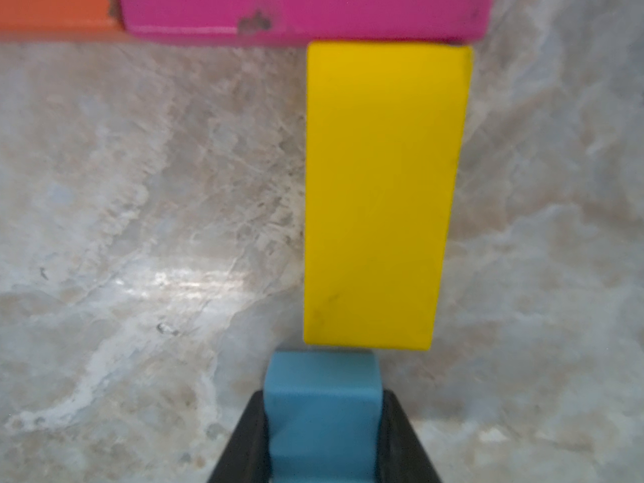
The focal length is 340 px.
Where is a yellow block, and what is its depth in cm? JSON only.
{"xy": [385, 91], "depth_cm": 6.0}
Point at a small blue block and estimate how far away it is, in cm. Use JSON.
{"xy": [321, 388], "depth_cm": 8.1}
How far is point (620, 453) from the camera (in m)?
0.10
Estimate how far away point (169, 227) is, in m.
0.09
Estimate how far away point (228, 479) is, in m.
0.06
